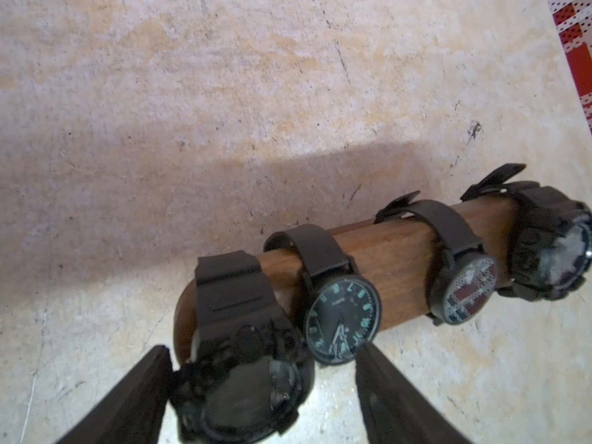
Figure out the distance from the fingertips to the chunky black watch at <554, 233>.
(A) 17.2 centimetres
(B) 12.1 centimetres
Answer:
A
